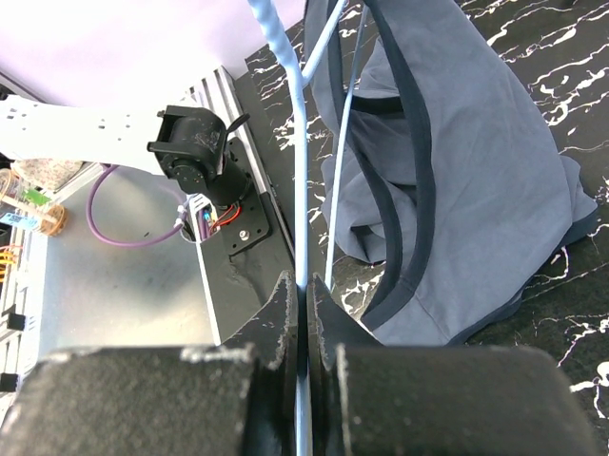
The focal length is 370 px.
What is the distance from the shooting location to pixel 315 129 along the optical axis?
0.534 meters

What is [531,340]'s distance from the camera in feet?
1.044

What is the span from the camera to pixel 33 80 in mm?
634

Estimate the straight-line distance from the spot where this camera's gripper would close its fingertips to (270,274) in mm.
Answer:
318

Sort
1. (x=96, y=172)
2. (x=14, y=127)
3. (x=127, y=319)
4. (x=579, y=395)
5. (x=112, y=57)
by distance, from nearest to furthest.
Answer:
1. (x=579, y=395)
2. (x=14, y=127)
3. (x=127, y=319)
4. (x=112, y=57)
5. (x=96, y=172)

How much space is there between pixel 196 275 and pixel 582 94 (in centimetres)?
50.5

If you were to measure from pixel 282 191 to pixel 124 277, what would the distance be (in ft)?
0.950

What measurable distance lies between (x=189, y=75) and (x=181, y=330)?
19.15 inches

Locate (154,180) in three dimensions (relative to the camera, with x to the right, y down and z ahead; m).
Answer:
(-0.269, -0.090, 0.650)

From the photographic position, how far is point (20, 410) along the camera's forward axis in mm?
30

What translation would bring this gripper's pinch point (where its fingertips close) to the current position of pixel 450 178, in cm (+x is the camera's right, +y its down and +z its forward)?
(11.9, -6.4, 15.8)

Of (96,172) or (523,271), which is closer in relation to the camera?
(523,271)

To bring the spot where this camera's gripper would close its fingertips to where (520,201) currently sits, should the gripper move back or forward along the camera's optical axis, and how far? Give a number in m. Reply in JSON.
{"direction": "forward", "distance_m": 0.160}

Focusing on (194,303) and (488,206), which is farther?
(194,303)

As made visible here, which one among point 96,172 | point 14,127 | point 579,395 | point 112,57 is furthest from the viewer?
point 96,172

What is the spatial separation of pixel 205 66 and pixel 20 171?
0.438 meters

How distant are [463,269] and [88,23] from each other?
66.3 centimetres

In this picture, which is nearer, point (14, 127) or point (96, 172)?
point (14, 127)

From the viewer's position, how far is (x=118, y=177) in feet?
2.316

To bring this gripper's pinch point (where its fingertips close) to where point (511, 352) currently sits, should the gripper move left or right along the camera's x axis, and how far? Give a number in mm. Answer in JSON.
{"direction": "right", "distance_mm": 20}

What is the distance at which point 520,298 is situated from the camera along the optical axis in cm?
32.5

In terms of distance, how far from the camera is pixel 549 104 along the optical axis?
39.8 centimetres

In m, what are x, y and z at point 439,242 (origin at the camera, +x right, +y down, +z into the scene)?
(0.114, 0.009, 0.323)

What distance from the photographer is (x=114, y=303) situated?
0.567 metres

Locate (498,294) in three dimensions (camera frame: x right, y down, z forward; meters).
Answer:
(0.157, 0.051, 0.306)

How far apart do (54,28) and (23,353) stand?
1.743ft

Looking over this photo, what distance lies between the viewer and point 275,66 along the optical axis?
63.7 centimetres
